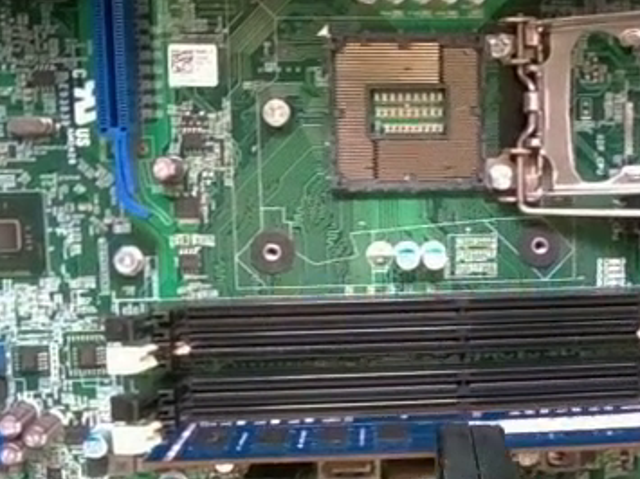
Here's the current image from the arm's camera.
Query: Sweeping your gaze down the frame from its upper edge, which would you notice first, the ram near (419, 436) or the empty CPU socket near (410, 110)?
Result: The empty CPU socket
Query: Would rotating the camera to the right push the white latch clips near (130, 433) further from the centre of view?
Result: Yes
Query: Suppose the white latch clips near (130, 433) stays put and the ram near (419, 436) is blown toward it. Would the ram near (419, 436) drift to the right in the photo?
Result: No
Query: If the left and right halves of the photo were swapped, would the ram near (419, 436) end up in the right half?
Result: No
